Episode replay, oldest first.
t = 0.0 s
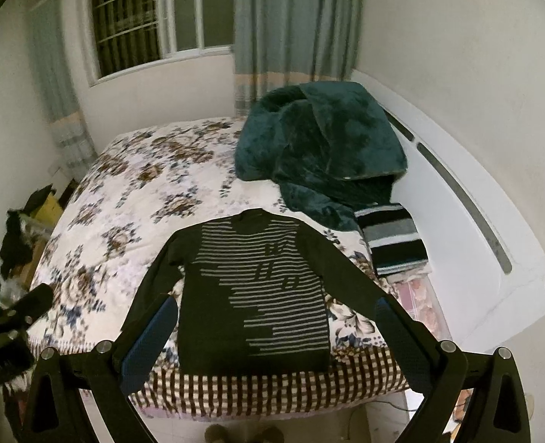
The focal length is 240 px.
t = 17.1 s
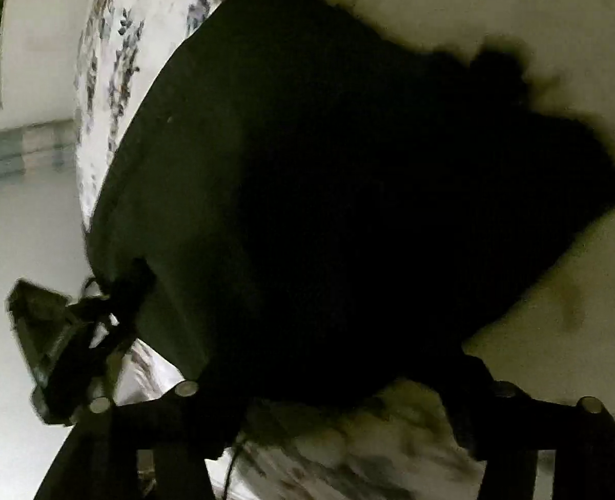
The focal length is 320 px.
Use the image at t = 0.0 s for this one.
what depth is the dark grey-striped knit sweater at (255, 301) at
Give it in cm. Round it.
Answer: 72 cm
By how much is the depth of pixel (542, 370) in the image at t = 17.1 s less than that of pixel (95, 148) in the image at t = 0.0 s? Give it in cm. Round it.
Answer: 166 cm
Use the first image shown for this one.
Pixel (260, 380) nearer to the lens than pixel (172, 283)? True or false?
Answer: true
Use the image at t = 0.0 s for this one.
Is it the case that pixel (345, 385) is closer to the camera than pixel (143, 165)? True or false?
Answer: true
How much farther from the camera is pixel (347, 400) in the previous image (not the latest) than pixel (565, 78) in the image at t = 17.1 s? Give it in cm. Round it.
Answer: 41 cm
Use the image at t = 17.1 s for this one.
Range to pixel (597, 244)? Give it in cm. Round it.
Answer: 8 cm
